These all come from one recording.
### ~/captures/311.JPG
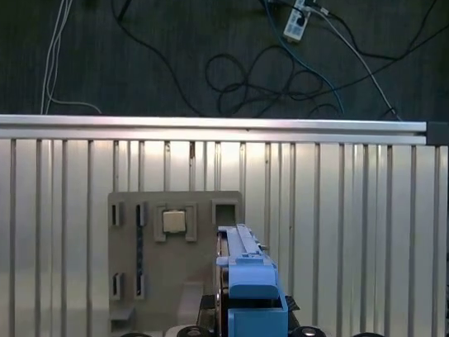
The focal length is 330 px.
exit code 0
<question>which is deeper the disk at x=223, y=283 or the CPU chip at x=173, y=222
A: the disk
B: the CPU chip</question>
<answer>B</answer>
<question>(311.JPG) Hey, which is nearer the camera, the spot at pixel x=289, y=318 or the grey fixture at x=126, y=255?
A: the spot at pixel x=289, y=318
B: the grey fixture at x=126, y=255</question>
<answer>A</answer>
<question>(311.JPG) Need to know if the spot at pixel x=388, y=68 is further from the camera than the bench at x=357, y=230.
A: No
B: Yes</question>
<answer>B</answer>
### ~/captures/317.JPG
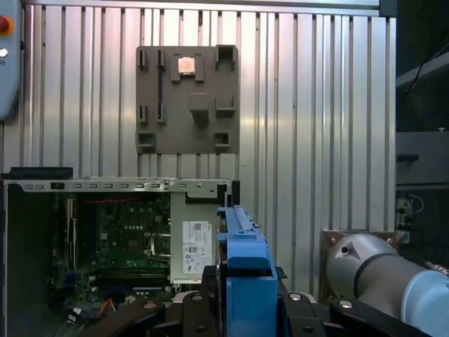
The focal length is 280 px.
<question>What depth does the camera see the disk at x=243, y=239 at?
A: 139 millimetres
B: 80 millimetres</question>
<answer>A</answer>
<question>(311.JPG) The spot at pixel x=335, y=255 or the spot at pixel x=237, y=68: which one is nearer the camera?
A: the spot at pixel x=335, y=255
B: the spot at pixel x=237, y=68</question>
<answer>A</answer>
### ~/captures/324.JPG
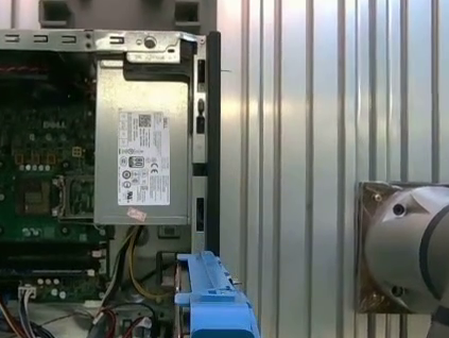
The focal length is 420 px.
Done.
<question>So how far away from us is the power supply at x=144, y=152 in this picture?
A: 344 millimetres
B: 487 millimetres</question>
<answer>A</answer>
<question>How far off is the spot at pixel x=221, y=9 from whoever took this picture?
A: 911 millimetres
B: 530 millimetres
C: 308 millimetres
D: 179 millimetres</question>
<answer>B</answer>
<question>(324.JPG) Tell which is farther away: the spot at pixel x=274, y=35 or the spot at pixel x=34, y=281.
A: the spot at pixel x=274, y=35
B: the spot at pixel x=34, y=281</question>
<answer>A</answer>
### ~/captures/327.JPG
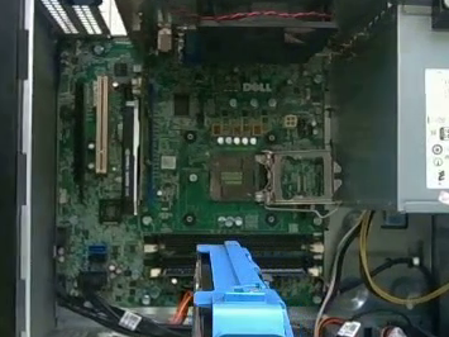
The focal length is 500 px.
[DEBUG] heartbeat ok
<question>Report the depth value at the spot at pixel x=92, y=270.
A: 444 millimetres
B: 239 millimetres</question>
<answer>A</answer>
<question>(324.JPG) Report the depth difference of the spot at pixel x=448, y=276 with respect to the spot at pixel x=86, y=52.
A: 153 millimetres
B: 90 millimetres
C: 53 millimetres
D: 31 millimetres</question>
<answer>C</answer>
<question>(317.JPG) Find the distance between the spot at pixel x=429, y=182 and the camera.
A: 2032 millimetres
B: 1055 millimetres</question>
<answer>B</answer>
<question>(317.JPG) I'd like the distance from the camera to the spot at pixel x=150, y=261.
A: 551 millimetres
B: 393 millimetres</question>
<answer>A</answer>
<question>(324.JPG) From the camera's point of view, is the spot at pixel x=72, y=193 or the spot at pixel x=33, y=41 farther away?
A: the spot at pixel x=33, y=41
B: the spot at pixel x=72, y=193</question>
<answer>B</answer>
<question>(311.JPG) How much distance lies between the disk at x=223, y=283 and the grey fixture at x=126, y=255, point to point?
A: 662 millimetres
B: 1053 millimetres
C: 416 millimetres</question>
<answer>C</answer>
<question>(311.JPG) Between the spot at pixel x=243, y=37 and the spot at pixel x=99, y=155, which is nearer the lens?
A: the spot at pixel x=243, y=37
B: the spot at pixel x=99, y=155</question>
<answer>B</answer>
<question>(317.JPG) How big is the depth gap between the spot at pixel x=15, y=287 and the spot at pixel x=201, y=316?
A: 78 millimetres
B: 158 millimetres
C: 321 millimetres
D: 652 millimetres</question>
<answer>C</answer>
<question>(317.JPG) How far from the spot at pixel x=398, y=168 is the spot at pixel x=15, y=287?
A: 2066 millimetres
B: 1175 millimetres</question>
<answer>B</answer>
